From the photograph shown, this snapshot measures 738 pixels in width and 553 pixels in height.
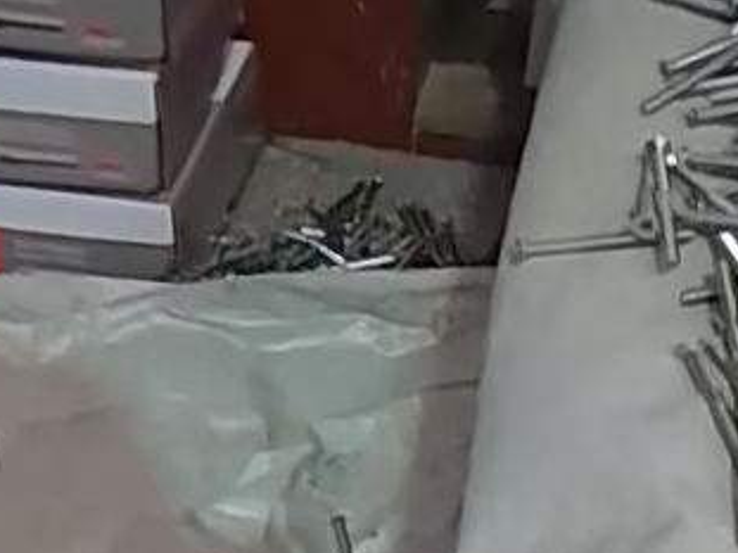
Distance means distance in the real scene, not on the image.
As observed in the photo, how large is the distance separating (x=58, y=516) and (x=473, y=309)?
0.369 metres

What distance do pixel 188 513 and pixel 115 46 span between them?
14.09 inches

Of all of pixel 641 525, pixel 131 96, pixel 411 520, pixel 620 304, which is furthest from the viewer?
pixel 131 96

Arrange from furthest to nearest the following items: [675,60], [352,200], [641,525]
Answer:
[352,200], [675,60], [641,525]

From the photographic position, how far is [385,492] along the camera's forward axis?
97.3cm

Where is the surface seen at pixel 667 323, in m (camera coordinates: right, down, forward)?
(0.129, 0.020, 0.576)

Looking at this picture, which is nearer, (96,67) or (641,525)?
(641,525)

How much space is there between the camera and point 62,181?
114.2cm

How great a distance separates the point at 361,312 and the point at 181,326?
0.143 metres

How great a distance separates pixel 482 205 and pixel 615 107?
75.3 cm

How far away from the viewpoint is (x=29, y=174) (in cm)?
114.3

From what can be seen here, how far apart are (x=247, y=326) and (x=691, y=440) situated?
0.599 m

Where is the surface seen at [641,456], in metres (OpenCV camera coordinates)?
(0.102, 0.068, 0.500)

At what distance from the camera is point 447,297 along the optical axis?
1.109m

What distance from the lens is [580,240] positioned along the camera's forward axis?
61.6 centimetres

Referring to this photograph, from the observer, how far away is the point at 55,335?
104.4 centimetres

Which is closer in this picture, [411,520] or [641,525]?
[641,525]

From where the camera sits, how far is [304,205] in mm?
1349

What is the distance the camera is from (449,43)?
1.520 m

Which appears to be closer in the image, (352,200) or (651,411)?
(651,411)

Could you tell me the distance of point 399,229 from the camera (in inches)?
51.58

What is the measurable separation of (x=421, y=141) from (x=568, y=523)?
3.342 feet

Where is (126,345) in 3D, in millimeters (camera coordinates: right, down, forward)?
(-186, 53, 1044)
